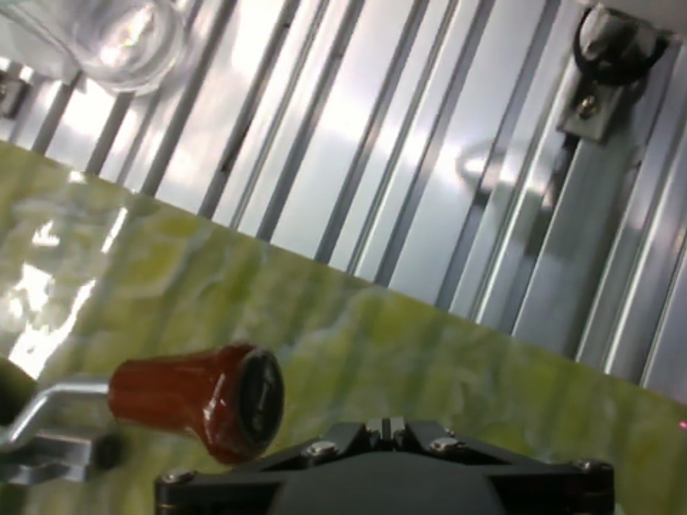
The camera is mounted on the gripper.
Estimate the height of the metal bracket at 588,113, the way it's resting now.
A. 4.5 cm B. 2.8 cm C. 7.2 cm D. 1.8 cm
D
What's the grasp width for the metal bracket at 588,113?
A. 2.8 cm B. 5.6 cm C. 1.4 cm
A
